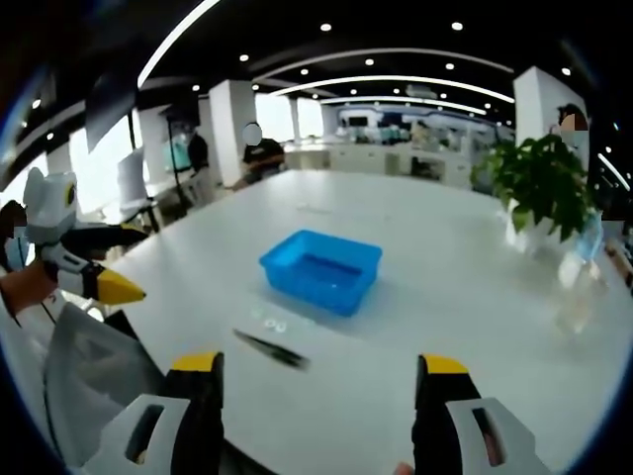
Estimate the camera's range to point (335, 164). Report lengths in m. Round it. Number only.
2.68
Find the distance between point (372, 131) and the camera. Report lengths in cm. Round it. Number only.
415
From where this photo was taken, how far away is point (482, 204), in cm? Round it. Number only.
66
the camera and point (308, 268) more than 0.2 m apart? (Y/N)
Y
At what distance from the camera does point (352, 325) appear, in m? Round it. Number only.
0.28
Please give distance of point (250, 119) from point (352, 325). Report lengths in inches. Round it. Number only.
172
